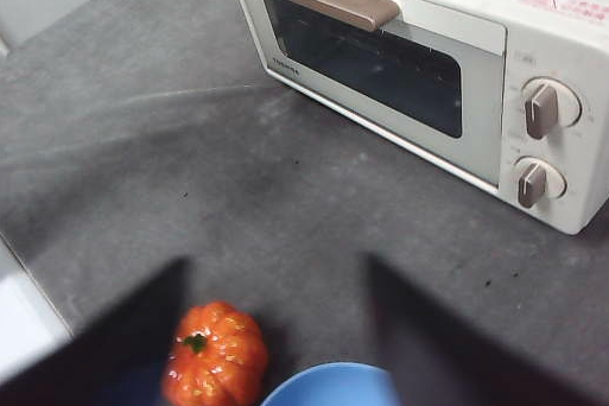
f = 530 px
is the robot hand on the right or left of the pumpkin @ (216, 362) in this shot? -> right
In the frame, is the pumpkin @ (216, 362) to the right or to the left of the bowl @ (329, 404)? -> left
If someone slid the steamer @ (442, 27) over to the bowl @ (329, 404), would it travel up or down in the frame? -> down
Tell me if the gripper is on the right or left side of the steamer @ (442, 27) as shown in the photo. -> left
